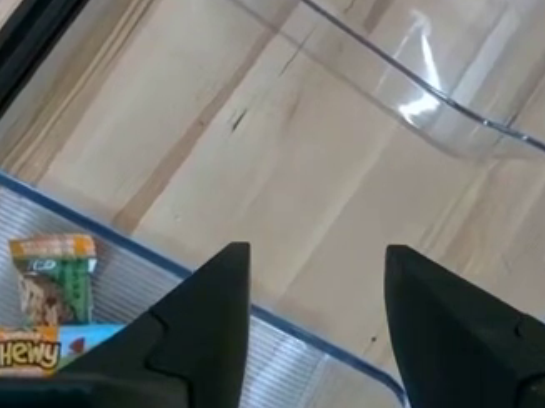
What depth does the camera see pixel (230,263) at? From where the picture was taken, pixel (230,263) is about 9.4 centimetres away.
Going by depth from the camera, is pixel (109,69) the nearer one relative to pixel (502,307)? No
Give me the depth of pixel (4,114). The image puts pixel (4,114) at a depth of 29.4 centimetres.
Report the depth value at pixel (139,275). The range from the camera to pixel (139,275) is 29.7 centimetres.
